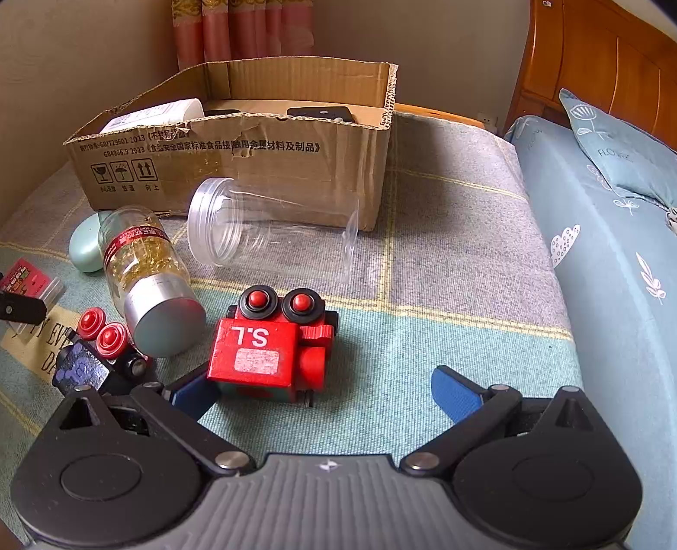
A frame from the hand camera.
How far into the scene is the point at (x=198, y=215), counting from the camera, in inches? About 6.1 inches.
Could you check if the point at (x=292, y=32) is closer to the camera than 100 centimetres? Yes.
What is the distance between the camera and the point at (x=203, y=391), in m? It's about 0.110 metres away.
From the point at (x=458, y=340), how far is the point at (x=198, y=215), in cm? ~15.5 centimetres
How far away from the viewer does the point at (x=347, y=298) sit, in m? Somewhere near 0.181 metres.
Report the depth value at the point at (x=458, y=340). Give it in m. It's about 0.166 metres away.
